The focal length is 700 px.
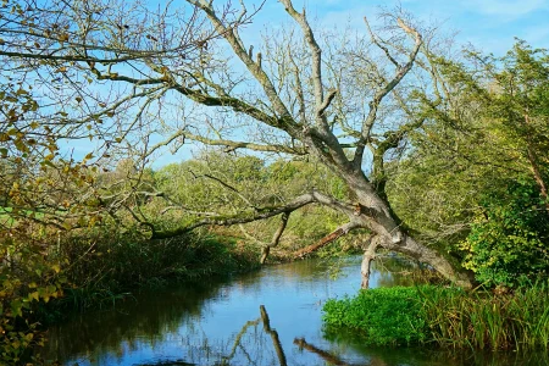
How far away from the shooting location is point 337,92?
1330 centimetres

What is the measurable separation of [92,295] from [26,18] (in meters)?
12.1

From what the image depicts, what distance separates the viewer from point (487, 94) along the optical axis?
1467cm

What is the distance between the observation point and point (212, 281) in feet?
71.6

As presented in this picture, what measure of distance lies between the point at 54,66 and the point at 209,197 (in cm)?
927

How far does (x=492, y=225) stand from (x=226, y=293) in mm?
8039

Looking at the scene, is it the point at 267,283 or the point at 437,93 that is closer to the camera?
the point at 437,93

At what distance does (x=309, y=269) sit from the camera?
23.6 metres

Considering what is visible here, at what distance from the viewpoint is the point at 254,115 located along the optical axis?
44.0ft

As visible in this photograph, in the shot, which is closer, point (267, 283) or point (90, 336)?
point (90, 336)

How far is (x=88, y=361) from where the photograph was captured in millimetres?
11606

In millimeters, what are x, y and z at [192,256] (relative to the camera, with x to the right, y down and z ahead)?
(-2532, 2274, 21767)

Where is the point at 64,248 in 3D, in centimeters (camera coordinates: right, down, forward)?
(-445, 138, 1506)

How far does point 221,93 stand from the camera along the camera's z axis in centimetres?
1300

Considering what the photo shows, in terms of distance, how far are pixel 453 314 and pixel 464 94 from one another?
5357mm

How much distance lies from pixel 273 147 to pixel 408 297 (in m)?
3.90

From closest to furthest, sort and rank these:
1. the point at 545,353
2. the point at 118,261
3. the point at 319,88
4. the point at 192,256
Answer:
1. the point at 545,353
2. the point at 319,88
3. the point at 118,261
4. the point at 192,256

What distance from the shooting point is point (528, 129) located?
13893mm

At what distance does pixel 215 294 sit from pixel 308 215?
6.11 metres

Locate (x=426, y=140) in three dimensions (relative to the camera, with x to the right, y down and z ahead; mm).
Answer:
(3343, -927, 15117)

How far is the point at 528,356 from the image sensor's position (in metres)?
11.0

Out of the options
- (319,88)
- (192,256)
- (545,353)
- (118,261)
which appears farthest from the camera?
(192,256)

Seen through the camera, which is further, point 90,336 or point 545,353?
point 90,336
